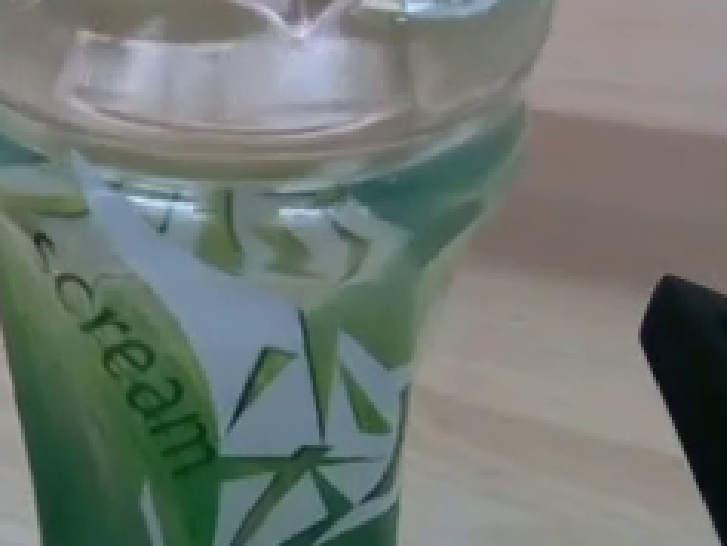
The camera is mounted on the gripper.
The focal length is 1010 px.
[request] Tell me if the surface at (532,473) is farther away than the surface at (633,213). True or false?
[reply] false
[request] If I'm looking through this camera, how far away is the surface at (654,507)?
[reply] 11.4 in
[request] The surface at (458,476): less than 30 in from camera? True or false?
[reply] true
